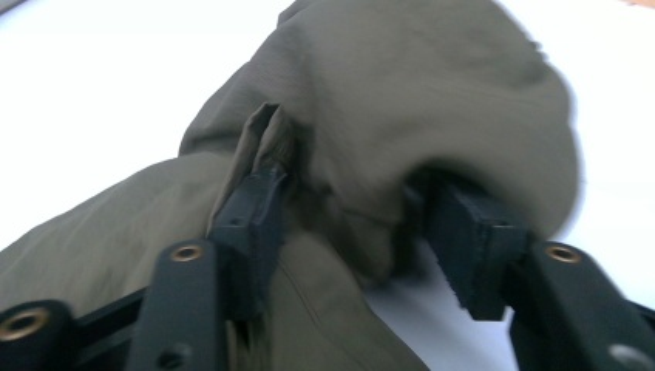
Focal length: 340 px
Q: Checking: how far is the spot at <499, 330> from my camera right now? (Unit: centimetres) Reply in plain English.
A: The distance between the lens and the spot at <499, 330> is 12.9 cm.
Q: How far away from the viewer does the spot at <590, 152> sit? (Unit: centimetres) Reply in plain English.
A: The distance from the camera to the spot at <590, 152> is 16.9 cm.
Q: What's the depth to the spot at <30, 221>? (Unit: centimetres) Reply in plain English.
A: The spot at <30, 221> is at a depth of 17.9 cm.
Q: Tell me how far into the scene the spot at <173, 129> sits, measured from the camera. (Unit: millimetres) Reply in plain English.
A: The spot at <173, 129> is at a depth of 202 mm.
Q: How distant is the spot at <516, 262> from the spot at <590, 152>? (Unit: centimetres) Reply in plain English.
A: The 3D distance between the spot at <590, 152> and the spot at <516, 262> comes to 13.8 cm.
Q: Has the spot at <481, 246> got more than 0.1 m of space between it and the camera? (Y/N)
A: N
